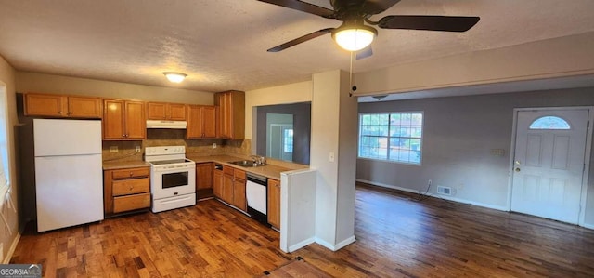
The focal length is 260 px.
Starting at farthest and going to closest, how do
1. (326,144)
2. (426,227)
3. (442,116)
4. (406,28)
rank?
(442,116) → (426,227) → (326,144) → (406,28)

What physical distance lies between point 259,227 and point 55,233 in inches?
109

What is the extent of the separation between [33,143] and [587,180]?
8.40 meters

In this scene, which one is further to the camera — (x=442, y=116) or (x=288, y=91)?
(x=442, y=116)

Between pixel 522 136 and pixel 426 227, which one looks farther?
pixel 522 136

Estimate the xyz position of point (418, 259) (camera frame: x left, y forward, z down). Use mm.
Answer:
(-1424, 3033, 1419)

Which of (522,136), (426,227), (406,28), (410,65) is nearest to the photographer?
(406,28)

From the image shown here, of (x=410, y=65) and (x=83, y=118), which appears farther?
(x=83, y=118)

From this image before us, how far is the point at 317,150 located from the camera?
3430 mm

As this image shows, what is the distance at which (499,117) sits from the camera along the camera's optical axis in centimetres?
495

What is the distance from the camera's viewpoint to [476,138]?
5.23 meters

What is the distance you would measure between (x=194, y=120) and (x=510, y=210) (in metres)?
6.34

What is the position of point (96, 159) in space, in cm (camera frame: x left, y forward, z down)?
(297, 384, 30)

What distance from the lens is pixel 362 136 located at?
7.25 m

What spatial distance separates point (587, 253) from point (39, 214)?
23.5ft

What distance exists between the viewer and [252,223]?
4.06 meters

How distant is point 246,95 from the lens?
5.38 metres

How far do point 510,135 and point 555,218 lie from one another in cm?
156

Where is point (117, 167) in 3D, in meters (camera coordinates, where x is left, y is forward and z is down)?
(2.83, 4.07, 0.45)

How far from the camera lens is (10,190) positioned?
3.04 metres

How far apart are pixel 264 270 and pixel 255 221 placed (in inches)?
54.6

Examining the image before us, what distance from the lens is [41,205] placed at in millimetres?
3479

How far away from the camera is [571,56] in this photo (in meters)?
1.93
